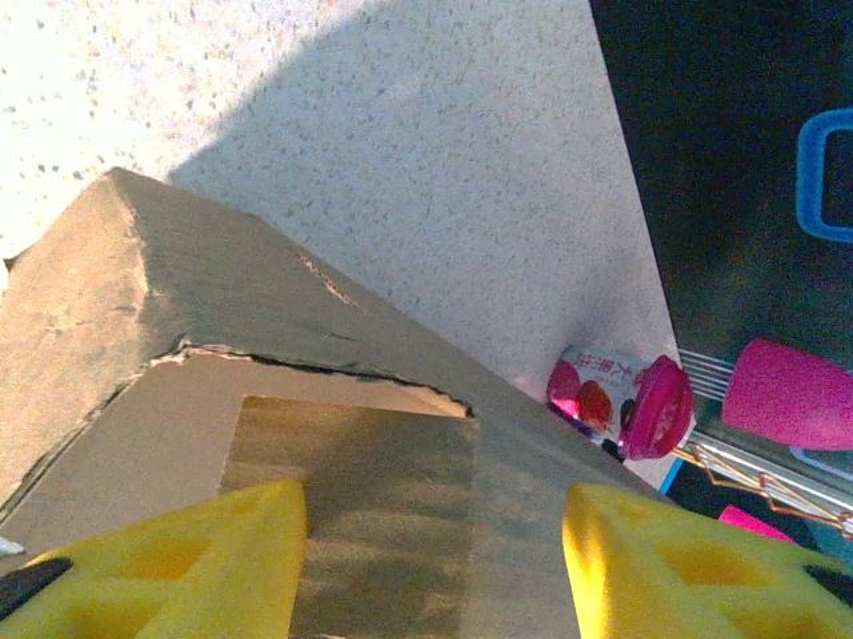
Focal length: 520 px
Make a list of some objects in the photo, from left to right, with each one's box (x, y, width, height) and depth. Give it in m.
1. pink lid plastic jar: [546, 346, 147, 113]; 0.439 m
2. blue plastic frame: [796, 108, 57, 136]; 0.380 m

